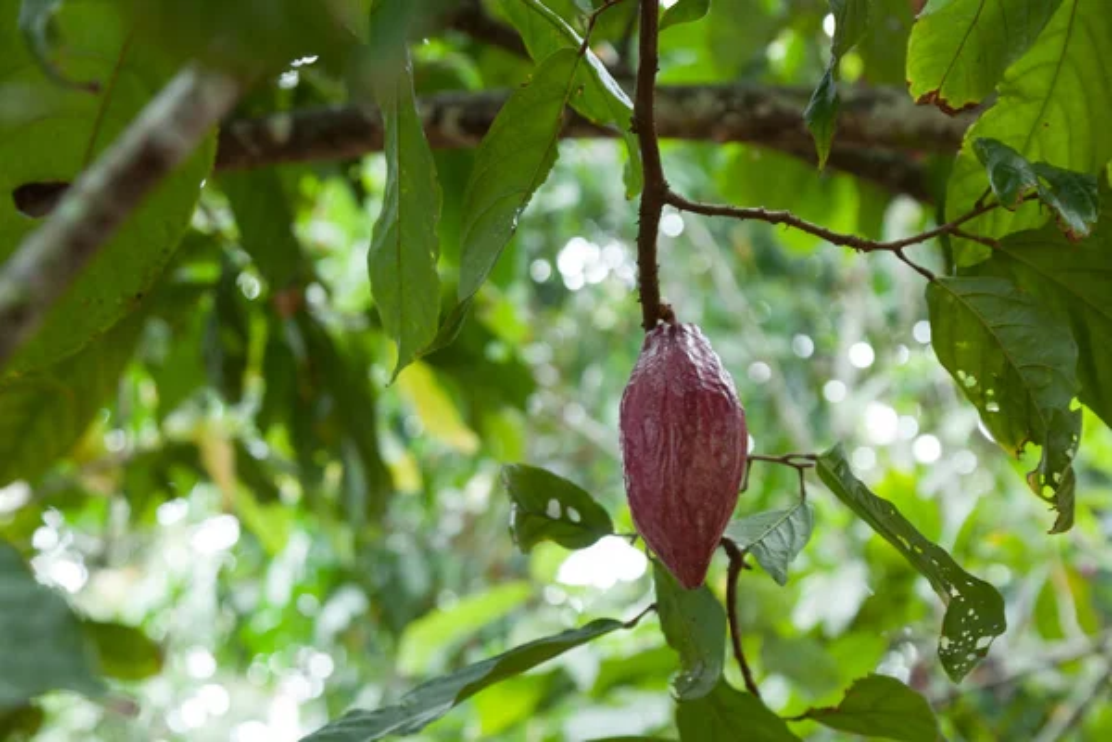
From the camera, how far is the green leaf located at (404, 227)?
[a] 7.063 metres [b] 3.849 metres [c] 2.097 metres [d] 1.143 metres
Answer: d
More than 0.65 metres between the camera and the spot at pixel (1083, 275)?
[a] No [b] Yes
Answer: b
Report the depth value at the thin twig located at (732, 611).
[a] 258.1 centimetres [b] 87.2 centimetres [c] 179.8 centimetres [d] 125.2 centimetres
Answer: d
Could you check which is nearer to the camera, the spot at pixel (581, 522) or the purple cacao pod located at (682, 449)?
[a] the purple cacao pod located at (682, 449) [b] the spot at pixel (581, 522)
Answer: a
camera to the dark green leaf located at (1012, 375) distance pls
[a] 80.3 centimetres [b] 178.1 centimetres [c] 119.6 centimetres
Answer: c
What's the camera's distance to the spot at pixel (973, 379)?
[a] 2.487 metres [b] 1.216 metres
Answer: b
